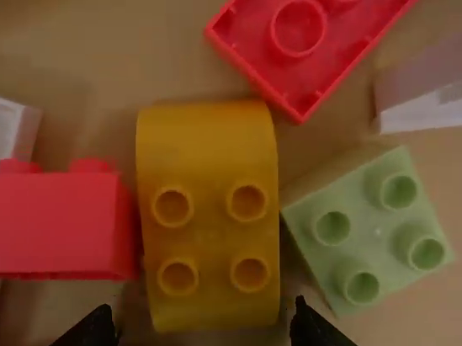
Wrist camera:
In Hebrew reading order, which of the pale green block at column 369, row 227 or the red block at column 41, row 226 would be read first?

the pale green block

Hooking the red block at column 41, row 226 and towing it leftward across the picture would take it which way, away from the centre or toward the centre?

away from the centre

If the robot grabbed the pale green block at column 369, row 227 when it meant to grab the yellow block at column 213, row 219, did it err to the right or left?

right

